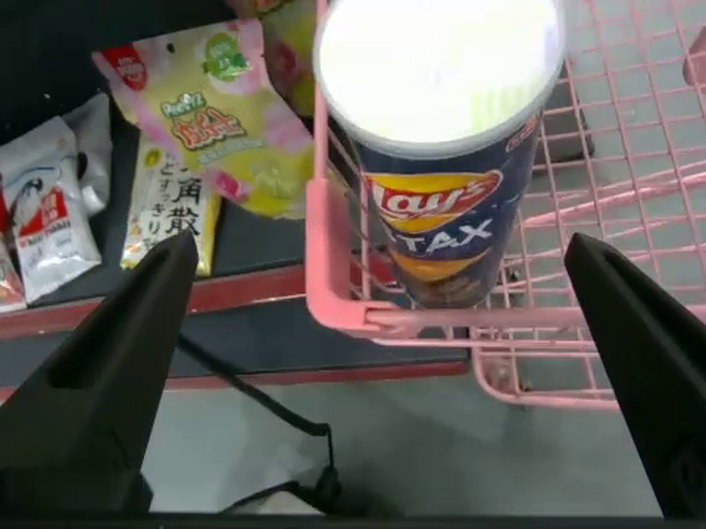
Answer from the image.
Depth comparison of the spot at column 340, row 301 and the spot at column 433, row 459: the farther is the spot at column 433, row 459.
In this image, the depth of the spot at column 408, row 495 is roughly 89.6 cm.
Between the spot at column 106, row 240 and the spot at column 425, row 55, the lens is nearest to the spot at column 425, row 55.
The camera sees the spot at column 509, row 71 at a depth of 12.3 cm.
